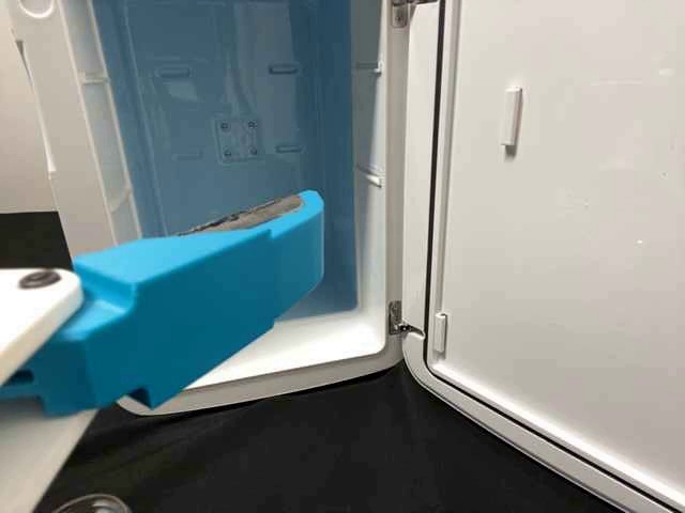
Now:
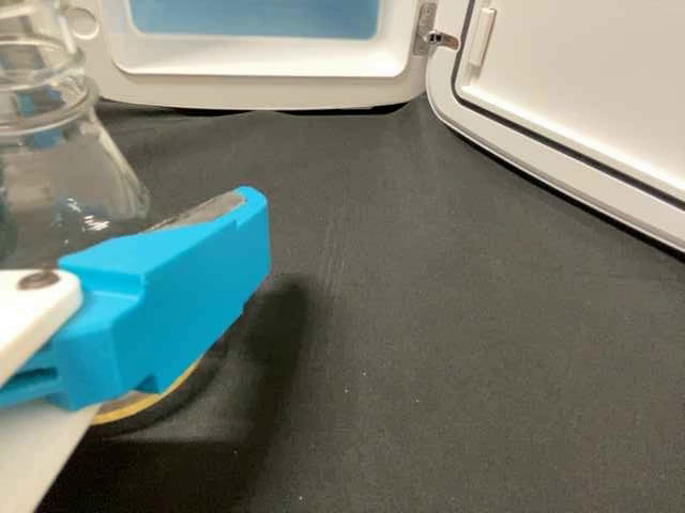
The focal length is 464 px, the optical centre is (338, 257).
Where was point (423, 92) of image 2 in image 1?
[403, 358]
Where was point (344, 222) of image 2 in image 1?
out of view
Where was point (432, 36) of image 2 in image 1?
[402, 327]
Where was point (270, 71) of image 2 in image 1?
[274, 365]
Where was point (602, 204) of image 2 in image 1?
[572, 479]
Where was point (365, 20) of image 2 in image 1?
[347, 294]
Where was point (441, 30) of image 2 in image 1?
[408, 322]
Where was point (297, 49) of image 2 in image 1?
[294, 332]
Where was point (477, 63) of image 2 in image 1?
[441, 350]
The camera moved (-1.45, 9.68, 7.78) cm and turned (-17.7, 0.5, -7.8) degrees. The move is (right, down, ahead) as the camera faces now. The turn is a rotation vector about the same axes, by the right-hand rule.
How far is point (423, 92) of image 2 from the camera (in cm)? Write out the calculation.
In image 1: (403, 358)
Lens distortion: small
With the camera's turn undone = (403, 358) rotated by (17.7, -0.5, 7.8) degrees = (393, 221)
Parallax in y = 221 - 92 = 129 px
Pixels from centre = 221 - 257 = -36 px
Depth = (focal length * move down - pixels from centre * move ahead) / parallax = (464 * 9.68 - (-36) * 7.78) / 129 = (4491.52 - (-280.08)) / 129 = 4771.6 / 129 = 37.0 cm
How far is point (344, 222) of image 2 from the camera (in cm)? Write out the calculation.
In image 1: out of view, so can't triangulate
Depth by eye ~ 26.1 cm
